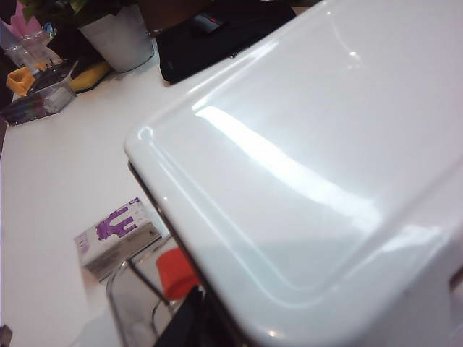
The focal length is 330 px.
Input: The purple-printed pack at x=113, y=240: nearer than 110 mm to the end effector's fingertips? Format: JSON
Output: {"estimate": false}
